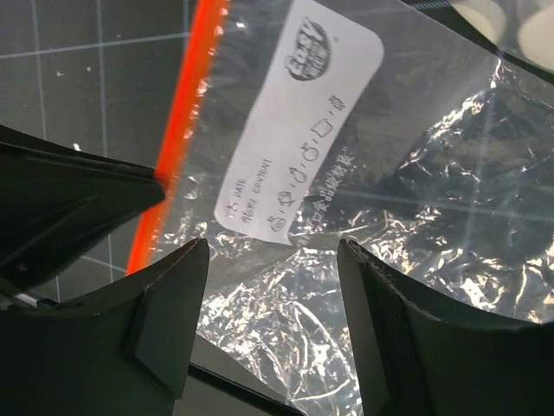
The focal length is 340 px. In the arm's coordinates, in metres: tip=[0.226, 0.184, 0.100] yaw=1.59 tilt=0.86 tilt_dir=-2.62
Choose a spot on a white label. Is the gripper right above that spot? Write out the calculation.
White label: at (327, 56)
Spot straight below the gripper: (340, 217)
Error right in the picture ≈ -0.010 m
Error up in the picture ≈ 0.102 m
Picture right, in the arm's axes = (cos(yaw), sin(yaw)) = (cos(1.59), sin(1.59)) = (-0.019, 1.000)
Picture up, in the arm's axes = (-sin(yaw), cos(yaw)) = (-1.000, -0.019)
Move = error right × picture right + error up × picture up = -0.010 × (-0.019, 1.000) + 0.102 × (-1.000, -0.019) = (-0.102, -0.012) m
Target = tip + move = (0.226, 0.184) + (-0.102, -0.012) = (0.124, 0.172) m
Length of the move = √((-0.102)² + (-0.012)²) = 0.103 m
Lined up (within 0.02 m)? 0.103 ≥ 0.02, so no
